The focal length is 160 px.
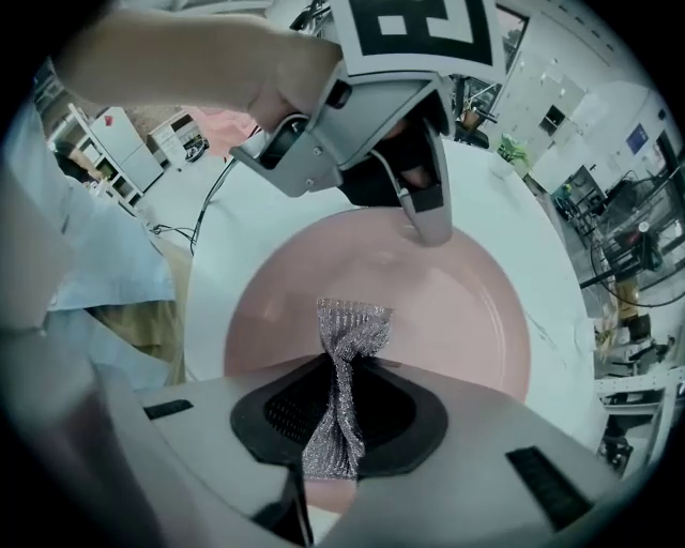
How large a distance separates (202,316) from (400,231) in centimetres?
20.5

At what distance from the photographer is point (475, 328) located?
0.408 ft

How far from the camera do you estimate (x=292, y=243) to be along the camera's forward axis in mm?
125

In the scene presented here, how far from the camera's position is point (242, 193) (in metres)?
0.185

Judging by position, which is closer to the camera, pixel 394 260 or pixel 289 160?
pixel 289 160

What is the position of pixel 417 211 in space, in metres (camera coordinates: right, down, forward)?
(0.048, -0.042, 0.096)

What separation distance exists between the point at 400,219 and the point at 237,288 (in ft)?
0.542

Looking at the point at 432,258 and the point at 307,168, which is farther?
the point at 432,258

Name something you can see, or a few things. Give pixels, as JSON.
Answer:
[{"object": "scrubber", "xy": [345, 365]}]

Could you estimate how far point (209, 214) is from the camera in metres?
0.171

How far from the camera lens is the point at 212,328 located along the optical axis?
118 millimetres

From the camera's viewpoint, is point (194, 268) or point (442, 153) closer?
point (442, 153)

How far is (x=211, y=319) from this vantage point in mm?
121

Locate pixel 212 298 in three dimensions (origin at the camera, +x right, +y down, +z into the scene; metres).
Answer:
(-0.127, 0.022, 0.129)

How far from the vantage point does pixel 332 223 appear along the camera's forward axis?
131 millimetres

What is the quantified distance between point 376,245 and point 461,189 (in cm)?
19.9

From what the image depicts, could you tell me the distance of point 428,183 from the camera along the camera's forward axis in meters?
0.081

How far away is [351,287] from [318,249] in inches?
1.73
